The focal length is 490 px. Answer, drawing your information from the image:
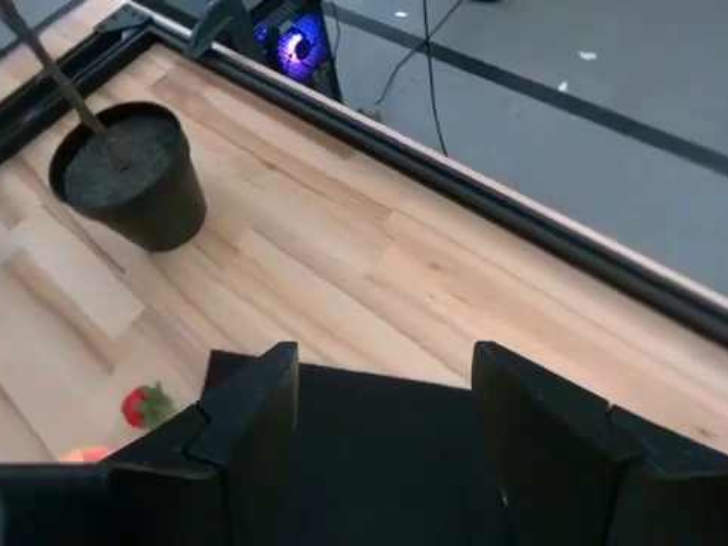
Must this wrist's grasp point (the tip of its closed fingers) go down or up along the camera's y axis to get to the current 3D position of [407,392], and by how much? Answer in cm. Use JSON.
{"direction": "down", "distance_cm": 7.2}

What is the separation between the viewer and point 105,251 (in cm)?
48.8

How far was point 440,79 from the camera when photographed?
175.5 centimetres

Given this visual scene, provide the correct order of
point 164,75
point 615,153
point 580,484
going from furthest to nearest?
point 615,153, point 164,75, point 580,484

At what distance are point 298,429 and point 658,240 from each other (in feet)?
4.282

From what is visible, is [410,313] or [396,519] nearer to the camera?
[396,519]

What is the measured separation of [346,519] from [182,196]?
296 millimetres

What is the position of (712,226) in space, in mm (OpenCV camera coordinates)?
(935, -124, 1350)

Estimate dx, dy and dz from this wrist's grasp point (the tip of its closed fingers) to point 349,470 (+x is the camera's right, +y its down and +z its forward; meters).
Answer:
(-0.017, 0.124, 0.245)

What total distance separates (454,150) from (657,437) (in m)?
1.593

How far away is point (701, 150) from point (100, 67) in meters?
1.584

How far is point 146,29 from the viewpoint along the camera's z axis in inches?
25.00

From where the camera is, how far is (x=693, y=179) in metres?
1.429

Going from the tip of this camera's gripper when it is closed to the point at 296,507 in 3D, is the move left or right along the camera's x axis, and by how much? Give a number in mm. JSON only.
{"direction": "left", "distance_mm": 55}

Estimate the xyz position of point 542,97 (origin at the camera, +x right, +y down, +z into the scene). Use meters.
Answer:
(0.589, -0.579, 1.654)

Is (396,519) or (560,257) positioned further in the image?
(560,257)

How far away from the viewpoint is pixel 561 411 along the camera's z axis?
74 millimetres

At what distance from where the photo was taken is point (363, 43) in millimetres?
1908

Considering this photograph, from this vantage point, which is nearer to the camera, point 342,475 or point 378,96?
point 342,475

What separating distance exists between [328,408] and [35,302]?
0.315 meters

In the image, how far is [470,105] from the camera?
1676 mm

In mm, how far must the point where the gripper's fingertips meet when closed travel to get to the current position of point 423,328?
300

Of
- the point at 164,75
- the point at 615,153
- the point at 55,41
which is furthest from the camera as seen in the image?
the point at 615,153

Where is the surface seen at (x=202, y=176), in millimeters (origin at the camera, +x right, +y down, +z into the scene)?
(-172, -102, 519)

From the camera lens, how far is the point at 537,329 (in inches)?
15.45

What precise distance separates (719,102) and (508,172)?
68.9 centimetres

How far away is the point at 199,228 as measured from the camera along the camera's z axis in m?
0.481
